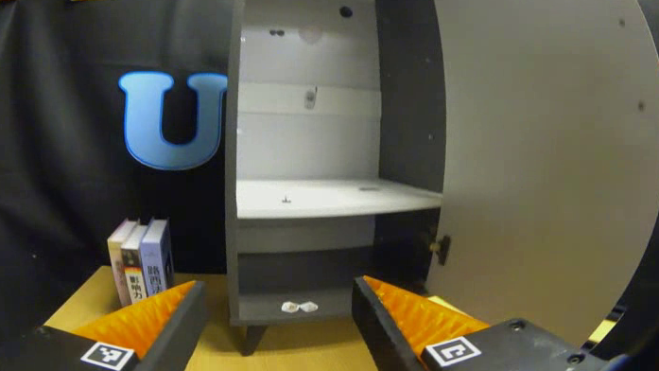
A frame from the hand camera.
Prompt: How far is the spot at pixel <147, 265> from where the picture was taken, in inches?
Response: 16.3 in

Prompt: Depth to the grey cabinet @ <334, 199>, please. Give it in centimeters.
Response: 49.2 cm

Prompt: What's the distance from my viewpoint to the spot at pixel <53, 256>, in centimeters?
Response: 63.2 cm

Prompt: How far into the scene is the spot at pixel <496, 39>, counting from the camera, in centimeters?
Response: 35.1 cm

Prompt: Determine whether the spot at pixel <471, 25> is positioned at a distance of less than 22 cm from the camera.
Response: no

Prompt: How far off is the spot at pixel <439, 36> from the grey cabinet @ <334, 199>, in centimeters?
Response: 38.6 cm

